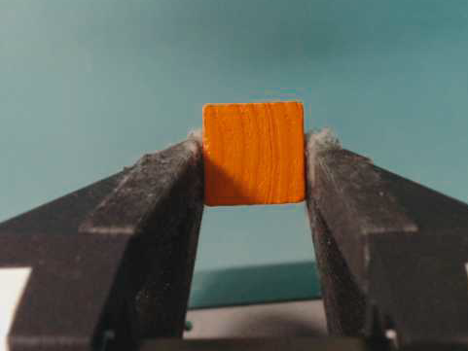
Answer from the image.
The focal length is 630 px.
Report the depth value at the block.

approx. 14.9cm

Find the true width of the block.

approx. 2.4cm

